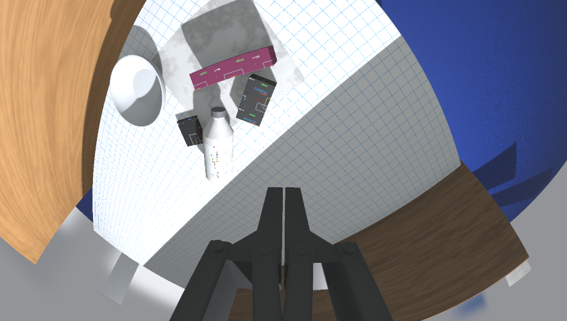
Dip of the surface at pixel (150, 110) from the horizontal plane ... 34°
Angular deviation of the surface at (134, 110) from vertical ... 49°
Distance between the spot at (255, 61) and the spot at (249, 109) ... 108 mm
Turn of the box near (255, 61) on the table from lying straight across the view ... 14°
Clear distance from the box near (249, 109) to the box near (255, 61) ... 11 mm
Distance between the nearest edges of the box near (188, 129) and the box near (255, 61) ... 88 mm
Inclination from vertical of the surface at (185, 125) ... 90°
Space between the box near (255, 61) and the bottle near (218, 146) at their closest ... 50 mm
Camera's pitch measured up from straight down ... 34°
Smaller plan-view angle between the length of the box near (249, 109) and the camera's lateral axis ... 68°
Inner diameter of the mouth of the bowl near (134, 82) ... 167 mm
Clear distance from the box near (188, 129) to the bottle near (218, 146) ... 13 mm
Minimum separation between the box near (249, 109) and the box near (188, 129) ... 103 mm
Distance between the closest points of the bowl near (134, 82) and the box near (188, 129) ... 46 mm
